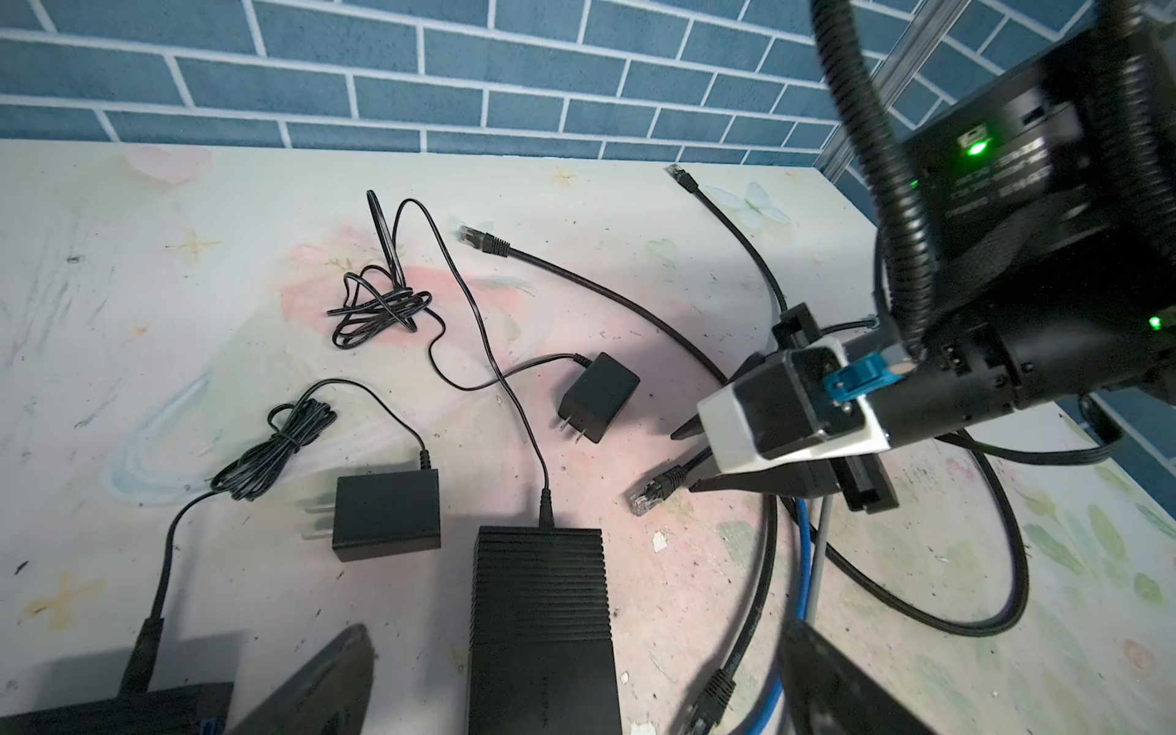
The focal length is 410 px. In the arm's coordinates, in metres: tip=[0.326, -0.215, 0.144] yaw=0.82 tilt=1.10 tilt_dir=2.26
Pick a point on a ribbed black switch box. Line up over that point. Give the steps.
Ribbed black switch box: at (541, 631)
Spot straight below the gripper: (502, 678)
Offset right in the image ~ 0.015 m
Offset up in the image ~ 0.017 m
Image right, in the arm's axes = (cos(yaw), sin(yaw)) = (cos(0.82), sin(0.82)) = (0.682, 0.731)
Image up, in the arm's axes = (-sin(yaw), cos(yaw)) = (-0.731, 0.682)
Move = offset right * image right + offset up * image up = 0.015 * (0.682, 0.731) + 0.017 * (-0.731, 0.682) = (-0.002, 0.023) m
Target = tip + move = (0.326, -0.215) + (-0.002, 0.023) = (0.324, -0.192) m
Distance to move = sqrt((-0.002)**2 + 0.023**2) = 0.023 m
Lined up to begin with (within 0.02 m)? 0.023 >= 0.02, so no
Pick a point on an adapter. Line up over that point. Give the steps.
Adapter: at (602, 389)
Spot straight below the gripper: (502, 678)
Offset right in the image ~ 0.053 m
Offset up in the image ~ 0.156 m
Image right, in the arm's axes = (cos(yaw), sin(yaw)) = (cos(0.82), sin(0.82)) = (0.682, 0.731)
Image up, in the arm's axes = (-sin(yaw), cos(yaw)) = (-0.731, 0.682)
Move = offset right * image right + offset up * image up = 0.053 * (0.682, 0.731) + 0.156 * (-0.731, 0.682) = (-0.078, 0.145) m
Target = tip + move = (0.326, -0.215) + (-0.078, 0.145) = (0.248, -0.070) m
Distance to move = sqrt((-0.078)**2 + 0.145**2) = 0.165 m
Lined up to begin with (within 0.02 m)? 0.165 >= 0.02, so no
